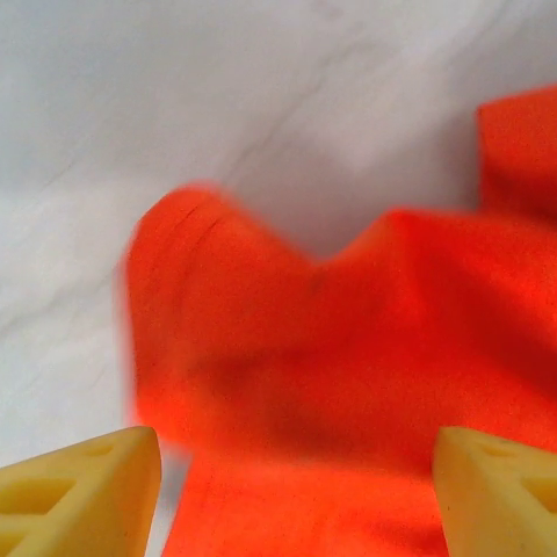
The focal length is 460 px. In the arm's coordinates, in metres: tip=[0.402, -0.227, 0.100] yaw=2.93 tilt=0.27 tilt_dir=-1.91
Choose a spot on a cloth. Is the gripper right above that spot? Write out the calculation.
Cloth: pixel (311, 511)
Spot straight below the gripper: (289, 363)
Gap right in the picture: about 0.008 m
Gap up in the picture: about -0.068 m
Picture right, in the arm's axes = (cos(yaw), sin(yaw)) = (cos(2.93), sin(2.93)) = (-0.978, 0.210)
Picture up, in the arm's axes = (-sin(yaw), cos(yaw)) = (-0.210, -0.978)
Move = gap right * picture right + gap up * picture up = 0.008 * (-0.978, 0.210) + (-0.068) * (-0.210, -0.978) = (0.006, 0.068) m
Goal = tip + move = (0.402, -0.227) + (0.006, 0.068) = (0.408, -0.159) m
Distance to move = sqrt(0.006^2 + 0.068^2) = 0.068 m
Lined up (within 0.02 m)? 0.068 >= 0.02, so no
